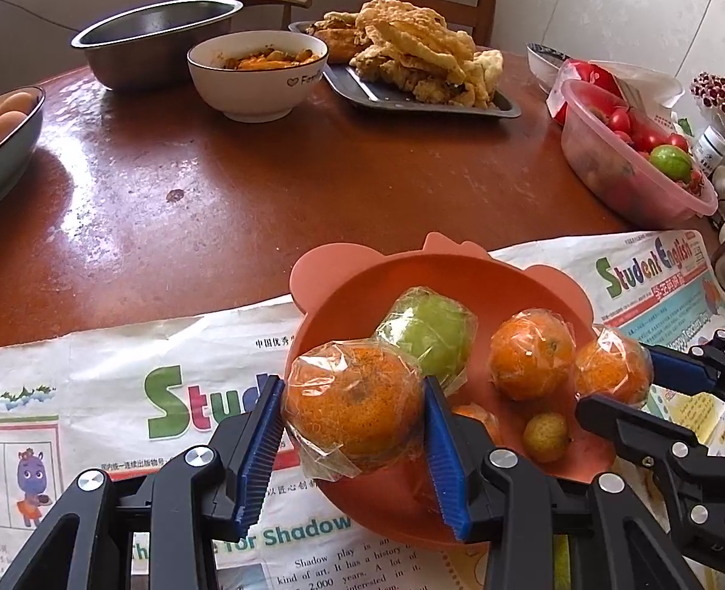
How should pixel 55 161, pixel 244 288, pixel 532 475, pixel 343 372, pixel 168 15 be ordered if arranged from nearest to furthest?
pixel 532 475, pixel 343 372, pixel 244 288, pixel 55 161, pixel 168 15

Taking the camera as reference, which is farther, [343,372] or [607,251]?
[607,251]

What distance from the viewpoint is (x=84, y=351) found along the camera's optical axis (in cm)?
13.8

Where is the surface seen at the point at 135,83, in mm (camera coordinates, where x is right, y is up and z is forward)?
(-213, 202, 266)

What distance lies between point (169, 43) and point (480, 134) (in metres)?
0.298

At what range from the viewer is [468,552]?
124 mm

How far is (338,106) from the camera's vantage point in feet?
1.004

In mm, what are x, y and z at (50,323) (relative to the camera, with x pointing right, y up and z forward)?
(-164, -15, 147)

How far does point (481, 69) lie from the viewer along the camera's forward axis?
33.2cm

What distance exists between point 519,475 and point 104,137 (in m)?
0.351

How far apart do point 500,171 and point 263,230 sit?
202 millimetres

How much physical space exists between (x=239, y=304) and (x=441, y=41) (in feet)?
1.026

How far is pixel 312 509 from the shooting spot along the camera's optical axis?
126 mm

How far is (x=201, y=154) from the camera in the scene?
24.0 centimetres

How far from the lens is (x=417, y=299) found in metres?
0.144

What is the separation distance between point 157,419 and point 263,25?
1114 millimetres

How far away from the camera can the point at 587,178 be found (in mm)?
298

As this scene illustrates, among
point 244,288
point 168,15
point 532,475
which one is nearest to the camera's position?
point 532,475

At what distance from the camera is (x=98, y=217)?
0.192 meters

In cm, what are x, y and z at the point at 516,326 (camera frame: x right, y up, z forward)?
(6.8, -1.4, 15.6)

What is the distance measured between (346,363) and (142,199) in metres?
0.190

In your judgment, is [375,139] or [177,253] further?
[375,139]

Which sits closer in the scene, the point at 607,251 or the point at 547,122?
the point at 607,251
